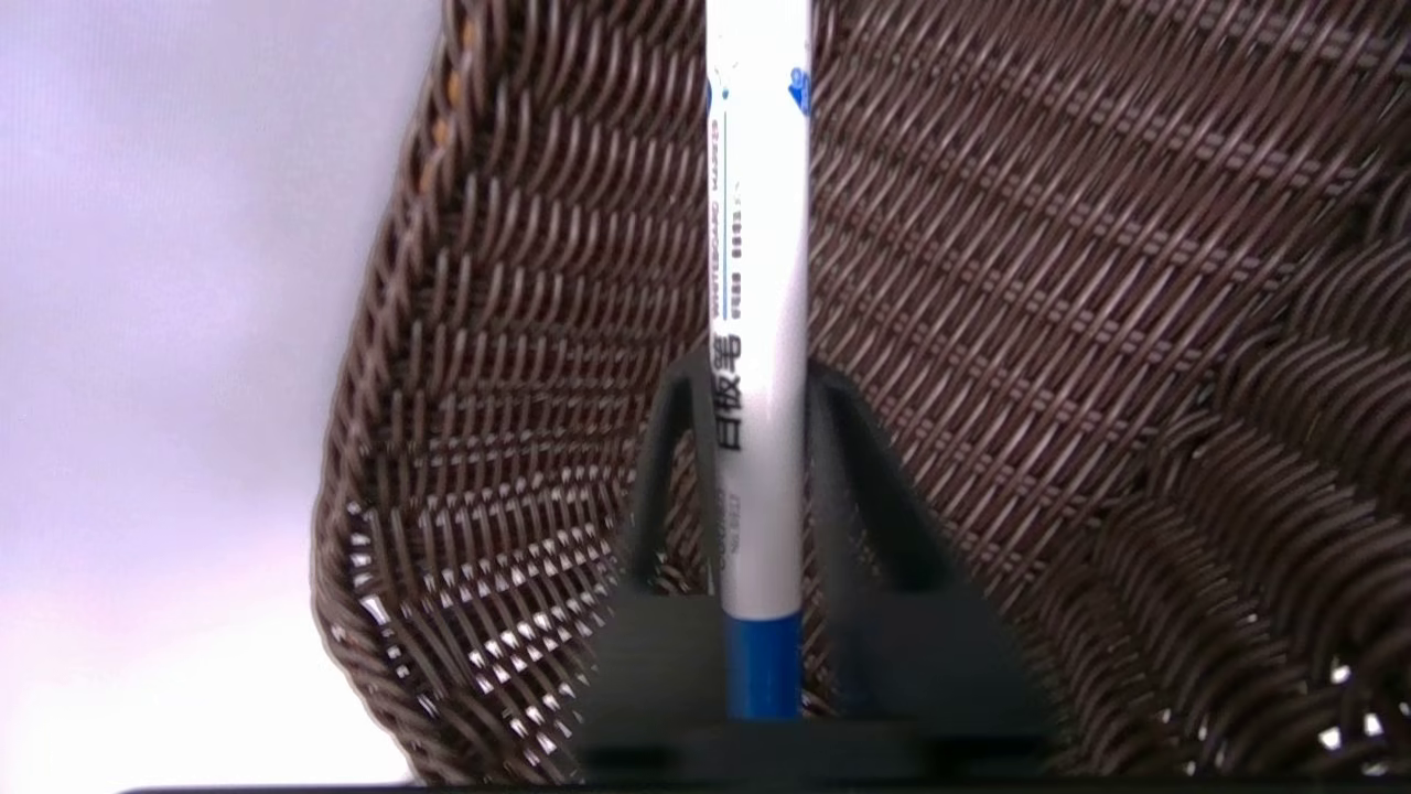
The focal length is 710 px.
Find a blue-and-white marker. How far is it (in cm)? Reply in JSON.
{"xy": [756, 31], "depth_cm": 14.3}
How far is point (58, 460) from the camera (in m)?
0.154
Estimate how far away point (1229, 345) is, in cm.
15.1
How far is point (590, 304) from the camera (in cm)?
19.9
